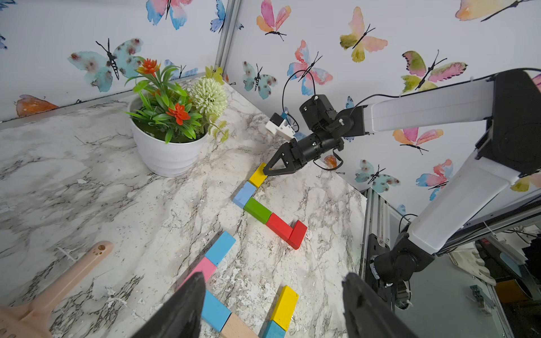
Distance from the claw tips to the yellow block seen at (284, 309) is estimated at 301 mm.
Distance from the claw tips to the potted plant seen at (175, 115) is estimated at 277 mm.
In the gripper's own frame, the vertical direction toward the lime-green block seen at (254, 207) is down.
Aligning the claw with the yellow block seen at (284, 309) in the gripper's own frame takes 20 mm right and 268 mm down.
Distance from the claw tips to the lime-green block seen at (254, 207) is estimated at 339 mm.
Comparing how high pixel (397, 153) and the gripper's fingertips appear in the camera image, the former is higher.
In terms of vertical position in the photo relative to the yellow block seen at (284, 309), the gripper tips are further up.
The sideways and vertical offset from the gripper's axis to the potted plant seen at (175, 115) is 148 mm left and 30 mm up.
